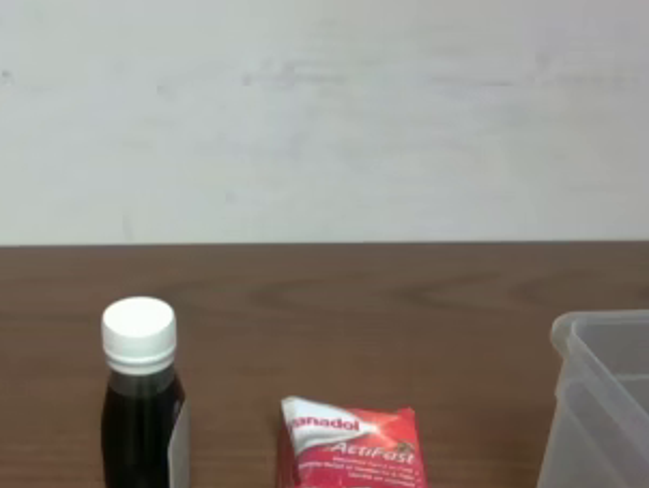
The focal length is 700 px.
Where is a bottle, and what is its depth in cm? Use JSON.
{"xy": [147, 400], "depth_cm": 28.3}
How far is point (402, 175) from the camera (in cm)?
59.0
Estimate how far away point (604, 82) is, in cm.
55.5
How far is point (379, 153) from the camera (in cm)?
58.0
